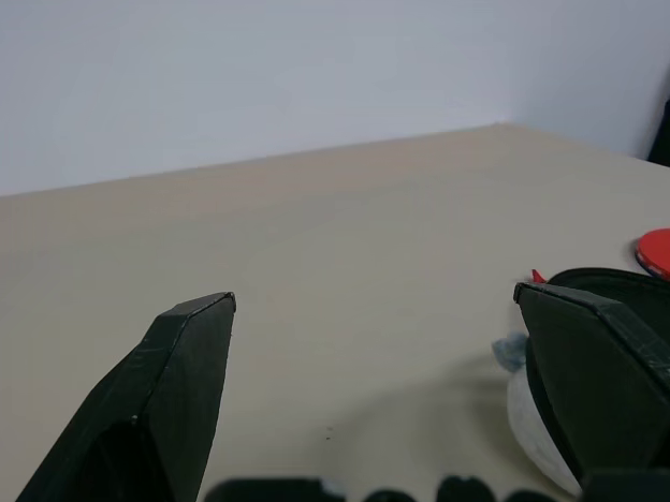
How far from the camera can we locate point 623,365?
6.7 cm

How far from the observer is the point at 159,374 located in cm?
6.4

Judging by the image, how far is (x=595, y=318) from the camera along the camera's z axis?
7.5cm

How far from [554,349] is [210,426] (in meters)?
0.071

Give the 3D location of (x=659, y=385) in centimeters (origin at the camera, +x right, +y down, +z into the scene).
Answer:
(4.8, 2.0, 6.2)

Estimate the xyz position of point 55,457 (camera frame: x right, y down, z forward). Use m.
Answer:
(-0.038, 0.028, 0.057)

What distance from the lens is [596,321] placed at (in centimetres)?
7.5

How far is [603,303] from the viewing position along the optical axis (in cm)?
7.8

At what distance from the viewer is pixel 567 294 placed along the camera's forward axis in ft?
0.284

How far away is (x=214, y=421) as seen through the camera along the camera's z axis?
8.4cm

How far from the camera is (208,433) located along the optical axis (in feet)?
0.261

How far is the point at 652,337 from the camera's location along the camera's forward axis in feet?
0.226

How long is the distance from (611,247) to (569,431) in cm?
43.3

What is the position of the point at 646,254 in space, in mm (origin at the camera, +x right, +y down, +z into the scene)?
(298, 4, 400)
